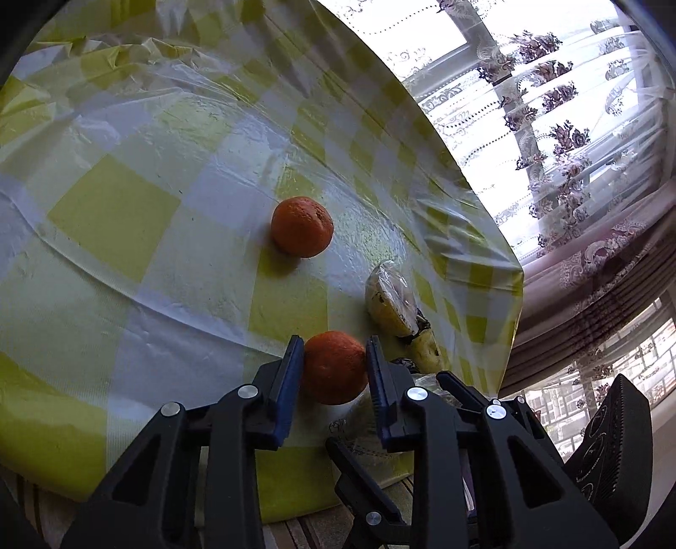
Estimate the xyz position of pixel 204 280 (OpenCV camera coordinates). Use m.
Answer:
(-0.066, 0.000, 0.115)

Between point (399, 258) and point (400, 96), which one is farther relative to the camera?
point (400, 96)

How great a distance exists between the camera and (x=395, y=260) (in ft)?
1.033

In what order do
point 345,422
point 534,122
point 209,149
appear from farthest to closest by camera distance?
point 534,122 > point 209,149 > point 345,422

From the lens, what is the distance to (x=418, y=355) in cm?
19.6

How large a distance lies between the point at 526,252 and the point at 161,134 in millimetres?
1336

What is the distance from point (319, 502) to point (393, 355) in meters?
0.139

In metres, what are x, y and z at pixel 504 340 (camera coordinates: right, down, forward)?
(0.359, 0.131, 0.475)

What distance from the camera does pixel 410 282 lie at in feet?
1.069

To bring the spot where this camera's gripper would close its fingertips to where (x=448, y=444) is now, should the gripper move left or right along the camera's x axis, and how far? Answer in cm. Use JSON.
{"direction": "right", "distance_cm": 2.9}

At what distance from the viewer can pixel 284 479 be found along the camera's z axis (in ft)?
0.307

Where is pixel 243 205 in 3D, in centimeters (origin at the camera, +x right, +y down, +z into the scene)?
(-6.3, -5.0, 15.9)

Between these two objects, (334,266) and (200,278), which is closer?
(200,278)

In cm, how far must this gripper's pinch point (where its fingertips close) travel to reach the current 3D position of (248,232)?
8.8

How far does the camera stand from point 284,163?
222mm

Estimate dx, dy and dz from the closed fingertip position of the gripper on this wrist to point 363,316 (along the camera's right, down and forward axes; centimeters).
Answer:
(1.9, -0.6, 7.6)

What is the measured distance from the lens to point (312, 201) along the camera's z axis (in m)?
0.162

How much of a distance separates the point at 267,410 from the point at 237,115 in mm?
246

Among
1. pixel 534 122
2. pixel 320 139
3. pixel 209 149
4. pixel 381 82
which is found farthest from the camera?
pixel 534 122

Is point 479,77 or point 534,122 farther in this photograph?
point 534,122

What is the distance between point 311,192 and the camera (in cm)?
23.5

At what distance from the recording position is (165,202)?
111 mm

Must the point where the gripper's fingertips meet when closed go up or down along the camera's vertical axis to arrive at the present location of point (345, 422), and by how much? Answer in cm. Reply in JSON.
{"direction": "down", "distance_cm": 4.4}

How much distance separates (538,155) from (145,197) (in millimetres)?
982

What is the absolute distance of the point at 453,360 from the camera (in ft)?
1.104

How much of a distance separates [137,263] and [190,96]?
0.561ft

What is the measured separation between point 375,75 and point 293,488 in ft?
2.033
